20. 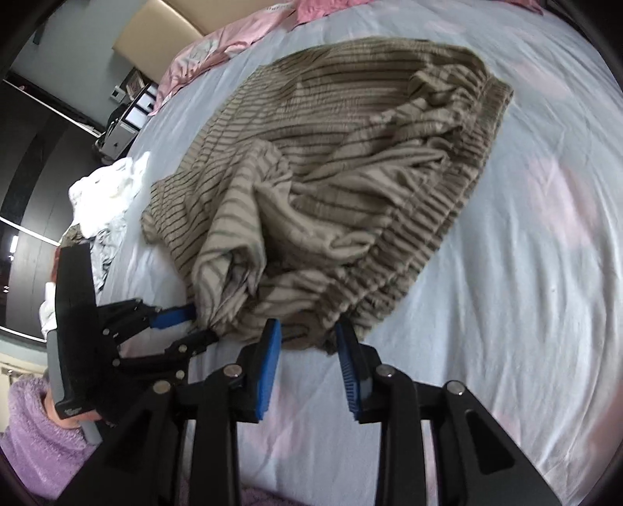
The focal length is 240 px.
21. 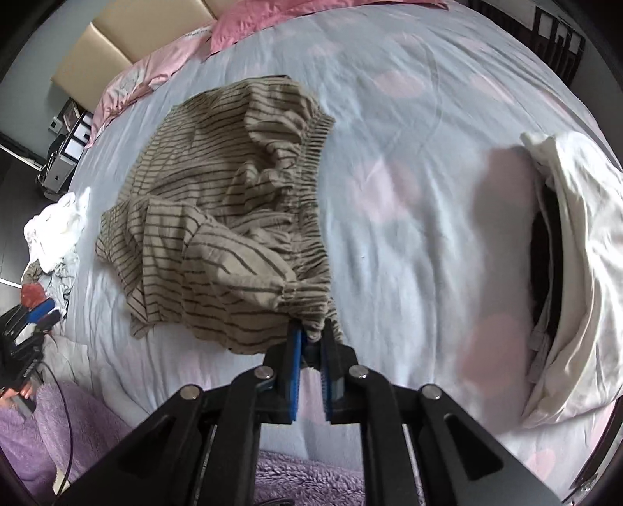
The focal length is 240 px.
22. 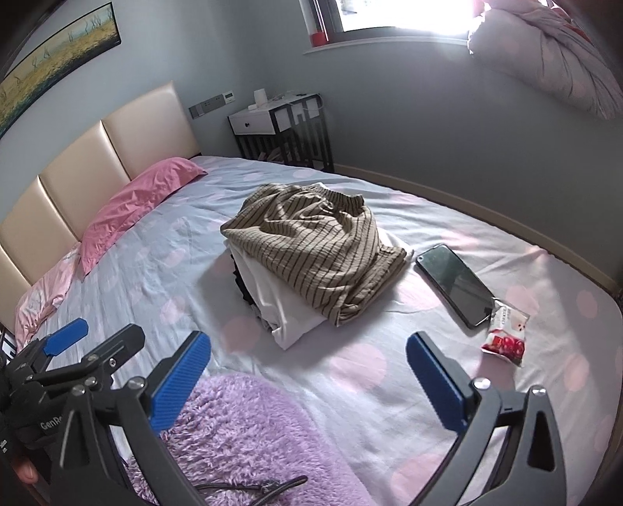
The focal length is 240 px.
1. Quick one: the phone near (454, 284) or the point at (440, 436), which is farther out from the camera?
the phone near (454, 284)
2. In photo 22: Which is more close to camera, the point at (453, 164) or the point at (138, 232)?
the point at (138, 232)
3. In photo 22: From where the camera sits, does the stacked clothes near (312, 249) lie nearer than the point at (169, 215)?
yes
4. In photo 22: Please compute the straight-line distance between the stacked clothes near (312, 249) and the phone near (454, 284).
about 223mm
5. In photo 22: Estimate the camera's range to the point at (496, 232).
about 371mm
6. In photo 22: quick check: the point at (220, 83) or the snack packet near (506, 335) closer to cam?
the snack packet near (506, 335)
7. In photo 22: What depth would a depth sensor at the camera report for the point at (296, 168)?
about 714mm
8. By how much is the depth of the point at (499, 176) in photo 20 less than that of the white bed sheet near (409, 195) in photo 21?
77mm
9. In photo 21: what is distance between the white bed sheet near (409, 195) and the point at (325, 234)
about 84mm
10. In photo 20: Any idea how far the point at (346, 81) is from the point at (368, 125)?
about 109mm
